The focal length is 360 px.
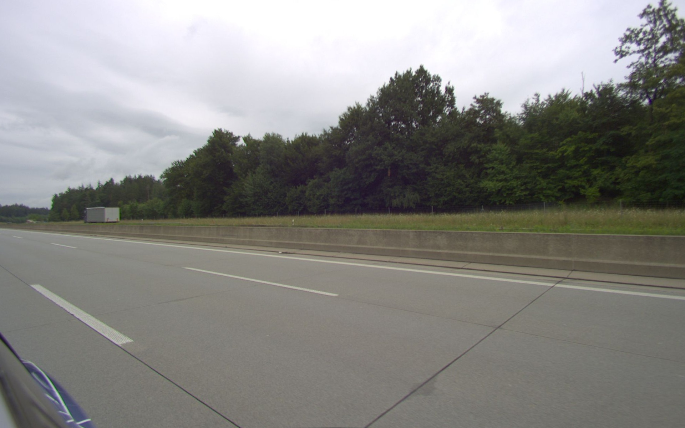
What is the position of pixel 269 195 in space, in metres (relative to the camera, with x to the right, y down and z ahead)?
(-13.77, -3.52, 72.87)

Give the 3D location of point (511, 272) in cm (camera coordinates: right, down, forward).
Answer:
(452, 151, 924)

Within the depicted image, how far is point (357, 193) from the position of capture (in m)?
58.3

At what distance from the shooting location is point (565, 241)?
9172 mm

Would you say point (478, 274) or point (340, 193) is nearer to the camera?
point (478, 274)

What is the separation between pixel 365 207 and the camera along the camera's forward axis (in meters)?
60.4

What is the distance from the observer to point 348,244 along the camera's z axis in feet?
45.7

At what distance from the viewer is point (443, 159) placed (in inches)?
1964

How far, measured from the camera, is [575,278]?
27.2 feet

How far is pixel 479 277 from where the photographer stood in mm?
8407

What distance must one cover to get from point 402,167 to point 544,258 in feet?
139

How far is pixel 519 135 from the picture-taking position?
4647 cm

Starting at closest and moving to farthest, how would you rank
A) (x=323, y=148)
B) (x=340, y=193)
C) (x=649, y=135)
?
(x=649, y=135), (x=340, y=193), (x=323, y=148)

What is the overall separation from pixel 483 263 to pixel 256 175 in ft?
222

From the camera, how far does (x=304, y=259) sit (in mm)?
12727

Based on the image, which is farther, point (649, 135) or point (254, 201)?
point (254, 201)

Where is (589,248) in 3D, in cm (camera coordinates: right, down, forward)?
(628, 86, 885)

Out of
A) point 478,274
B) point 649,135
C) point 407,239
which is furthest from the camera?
point 649,135

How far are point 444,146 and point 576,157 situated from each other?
1593cm

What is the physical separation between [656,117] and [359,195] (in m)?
37.3

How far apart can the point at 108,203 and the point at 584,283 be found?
7932cm

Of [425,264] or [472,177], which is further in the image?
[472,177]

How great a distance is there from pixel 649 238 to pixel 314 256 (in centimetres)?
992
